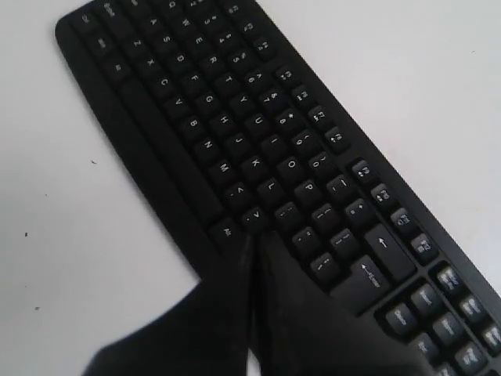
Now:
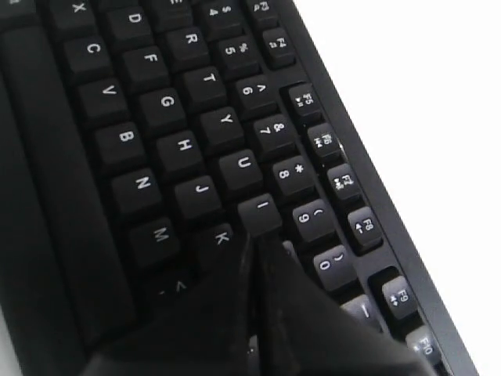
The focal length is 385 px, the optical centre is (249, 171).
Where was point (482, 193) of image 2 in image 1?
[432, 98]
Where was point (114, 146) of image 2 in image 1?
[189, 130]
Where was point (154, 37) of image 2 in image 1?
[193, 64]
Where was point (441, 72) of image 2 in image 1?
[390, 21]
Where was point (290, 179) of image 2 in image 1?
[287, 122]
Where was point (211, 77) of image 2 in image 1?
[230, 77]
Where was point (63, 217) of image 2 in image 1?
[175, 170]
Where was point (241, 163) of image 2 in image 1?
[257, 121]
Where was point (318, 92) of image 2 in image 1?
[296, 66]
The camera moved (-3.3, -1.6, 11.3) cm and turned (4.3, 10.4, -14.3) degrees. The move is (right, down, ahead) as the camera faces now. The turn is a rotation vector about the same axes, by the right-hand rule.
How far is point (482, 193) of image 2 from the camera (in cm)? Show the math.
Same point in image 1: (432, 98)
Lens distortion: small
With the camera's turn undone = (432, 98) rotated by (-4.3, -10.4, 14.3) degrees = (360, 167)
Disparity in x = 360 - 482 = -122 px
Pixels from centre = 360 - 249 = 111 px
Depth = (focal length * move right - pixels from centre * move ahead) / disparity = (385 * (-3.3) - 111 * 11.3) / (-122) = (-1270.5 - 1254.3) / (-122) = -2524.8 / (-122) = 20.7 cm
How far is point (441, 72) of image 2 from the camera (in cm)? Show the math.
Same point in image 1: (390, 21)
Lens distortion: small
With the camera's turn undone = (390, 21) rotated by (-4.3, -10.4, 14.3) degrees = (340, 88)
Disparity in x = 340 - 441 = -101 px
Pixels from centre = 340 - 249 = 91 px
Depth = (focal length * move right - pixels from centre * move ahead) / disparity = (385 * (-3.3) - 91 * 11.3) / (-101) = (-1270.5 - 1028.3) / (-101) = -2298.8 / (-101) = 22.8 cm
